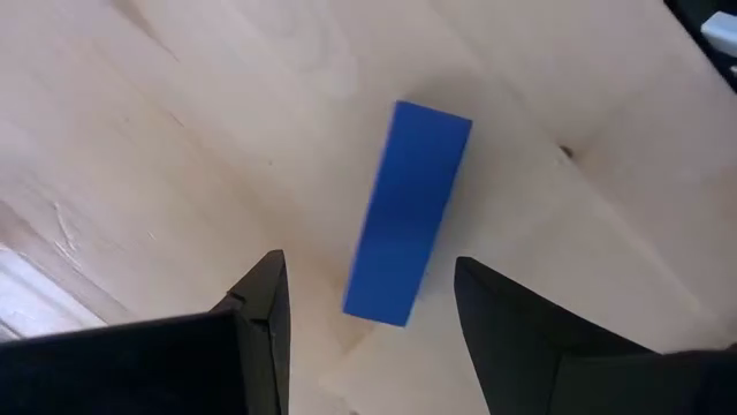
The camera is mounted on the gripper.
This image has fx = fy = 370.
> What's the distance to the blue bar block at (409, 213) from the camera position?
Close to 11.9 centimetres.
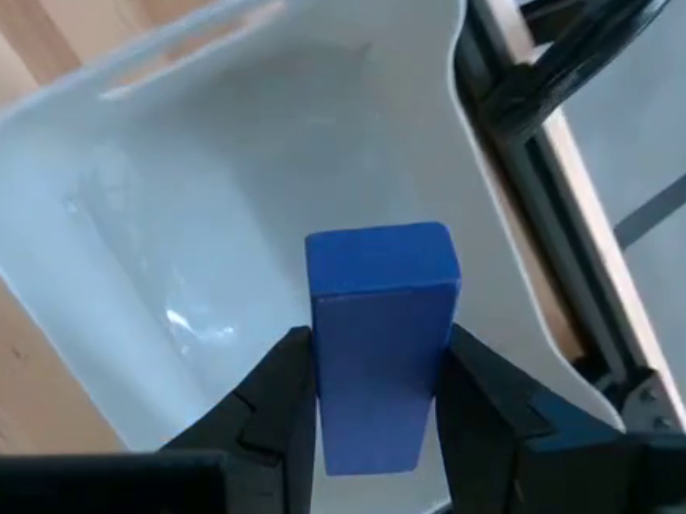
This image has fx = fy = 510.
> What's the distance to the point at (29, 103) from the camera position?
Close to 11.2 centimetres.
